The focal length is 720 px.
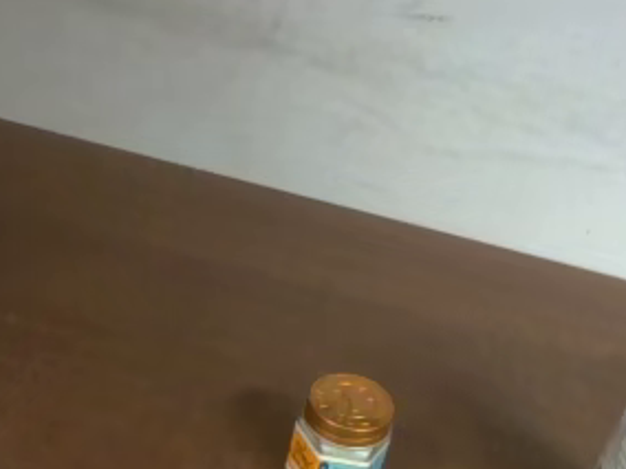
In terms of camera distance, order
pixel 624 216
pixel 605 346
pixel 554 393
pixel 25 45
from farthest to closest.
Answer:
pixel 25 45
pixel 624 216
pixel 605 346
pixel 554 393

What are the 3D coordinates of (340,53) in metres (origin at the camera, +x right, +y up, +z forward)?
(0.023, 0.144, 0.587)

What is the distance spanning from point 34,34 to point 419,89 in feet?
1.090

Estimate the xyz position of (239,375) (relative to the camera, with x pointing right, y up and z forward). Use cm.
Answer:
(-4.0, -7.8, 39.4)

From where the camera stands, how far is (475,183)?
1.991ft

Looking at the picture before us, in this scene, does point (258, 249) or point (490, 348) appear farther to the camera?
point (258, 249)

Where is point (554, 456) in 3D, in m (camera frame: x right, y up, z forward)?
(0.132, -0.121, 0.376)

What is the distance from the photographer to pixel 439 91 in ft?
1.909

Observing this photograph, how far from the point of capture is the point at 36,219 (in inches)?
20.21

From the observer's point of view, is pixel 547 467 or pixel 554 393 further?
pixel 554 393

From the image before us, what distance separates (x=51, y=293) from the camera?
0.431m

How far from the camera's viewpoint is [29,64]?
0.644m

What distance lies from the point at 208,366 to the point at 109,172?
270mm

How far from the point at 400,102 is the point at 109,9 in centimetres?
25.3

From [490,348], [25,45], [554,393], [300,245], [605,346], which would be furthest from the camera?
[25,45]

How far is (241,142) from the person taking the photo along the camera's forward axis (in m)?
0.633

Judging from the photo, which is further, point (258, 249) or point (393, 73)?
point (393, 73)

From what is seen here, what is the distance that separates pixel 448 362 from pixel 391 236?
0.173m

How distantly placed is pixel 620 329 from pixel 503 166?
0.535 feet

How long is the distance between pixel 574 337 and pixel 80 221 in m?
0.362

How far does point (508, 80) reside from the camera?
568 millimetres

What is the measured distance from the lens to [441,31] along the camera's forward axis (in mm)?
564

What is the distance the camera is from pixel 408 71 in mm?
581
